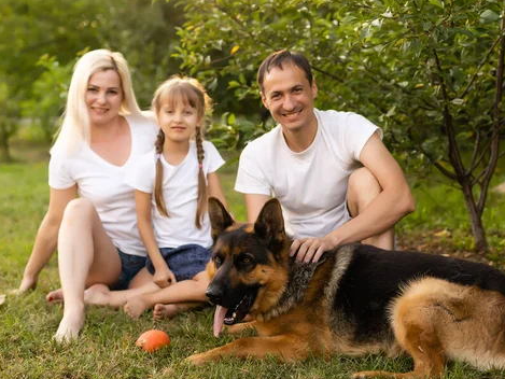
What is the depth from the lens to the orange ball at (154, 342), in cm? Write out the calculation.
Edge pixels: (136, 346), (166, 333)
Real size across the line of sight ≈ 19.7 cm
Apparent size = √((166 − 136)² + (346 − 333)²) = 33 px
Focal length ≈ 590 px
Distance = focal length × real size / apparent size = 590 × 19.7 / 33 = 352.2 cm
